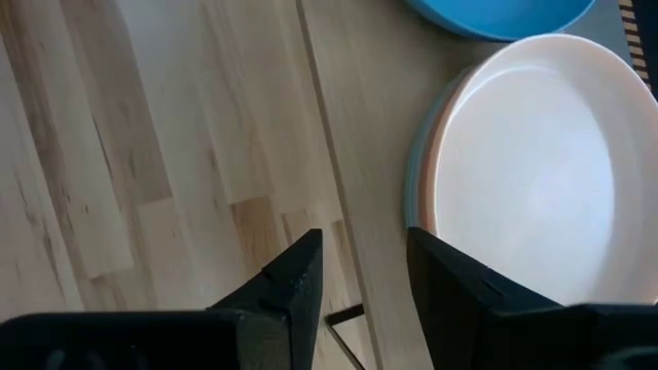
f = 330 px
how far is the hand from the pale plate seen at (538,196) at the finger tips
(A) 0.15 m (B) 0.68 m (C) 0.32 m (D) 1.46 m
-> A
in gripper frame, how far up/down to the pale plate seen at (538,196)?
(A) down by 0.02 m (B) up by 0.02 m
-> A
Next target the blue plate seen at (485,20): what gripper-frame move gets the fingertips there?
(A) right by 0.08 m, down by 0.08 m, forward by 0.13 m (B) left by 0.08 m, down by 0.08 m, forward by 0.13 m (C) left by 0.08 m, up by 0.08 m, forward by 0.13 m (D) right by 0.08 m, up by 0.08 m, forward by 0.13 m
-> D
